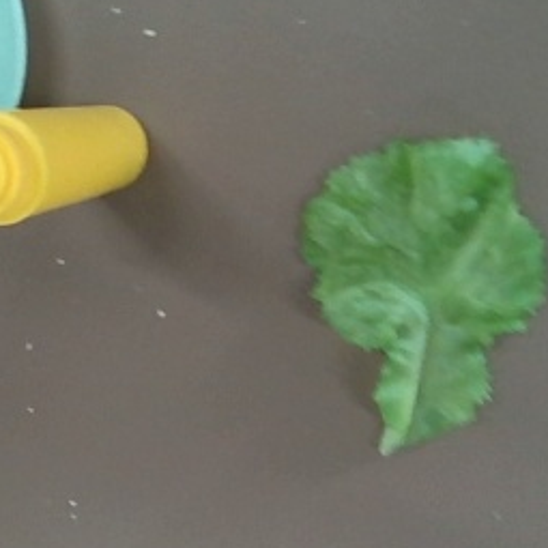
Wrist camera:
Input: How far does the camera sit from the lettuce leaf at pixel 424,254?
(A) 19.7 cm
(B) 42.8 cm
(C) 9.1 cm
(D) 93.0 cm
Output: (B) 42.8 cm
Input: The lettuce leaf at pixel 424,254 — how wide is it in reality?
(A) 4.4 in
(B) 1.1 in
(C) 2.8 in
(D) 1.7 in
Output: (A) 4.4 in
